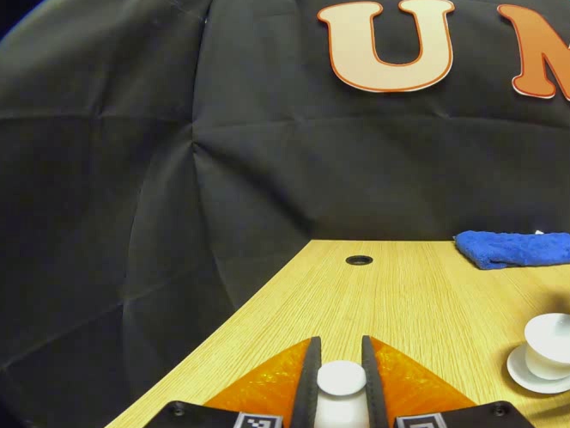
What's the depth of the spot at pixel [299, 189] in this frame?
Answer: 66.4 centimetres.
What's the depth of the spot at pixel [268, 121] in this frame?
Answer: 62.6 centimetres.
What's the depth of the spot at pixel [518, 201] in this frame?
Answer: 47.6 centimetres.
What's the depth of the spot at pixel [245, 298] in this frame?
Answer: 76.0 centimetres.
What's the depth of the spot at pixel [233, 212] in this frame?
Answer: 68.3 centimetres.
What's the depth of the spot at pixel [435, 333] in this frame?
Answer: 26.6 centimetres.
